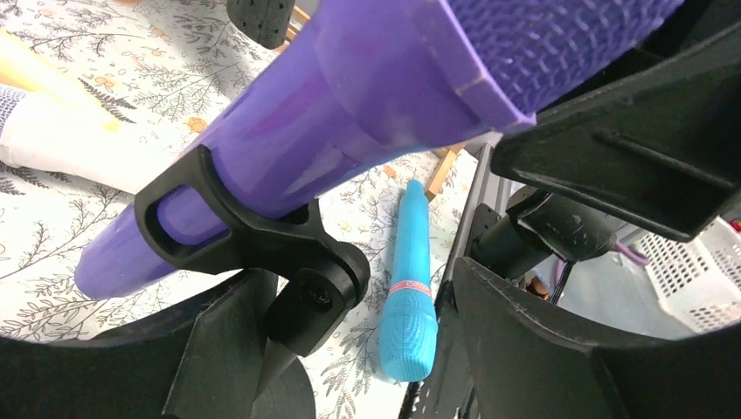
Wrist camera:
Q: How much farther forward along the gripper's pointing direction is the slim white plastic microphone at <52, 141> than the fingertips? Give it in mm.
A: approximately 98 mm
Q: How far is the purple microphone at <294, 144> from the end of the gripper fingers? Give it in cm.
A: approximately 7.6 cm
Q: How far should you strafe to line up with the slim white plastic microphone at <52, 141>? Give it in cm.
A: 19.4 cm left
